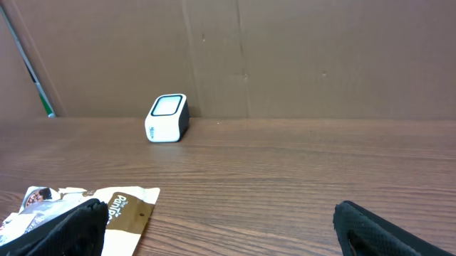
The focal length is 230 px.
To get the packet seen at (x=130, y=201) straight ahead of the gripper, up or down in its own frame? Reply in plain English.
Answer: Move down.
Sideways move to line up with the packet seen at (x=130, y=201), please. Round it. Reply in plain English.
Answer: Close to 15 centimeters to the left.
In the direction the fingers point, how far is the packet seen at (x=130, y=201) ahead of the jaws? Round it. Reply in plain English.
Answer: That'd be 20 centimeters.
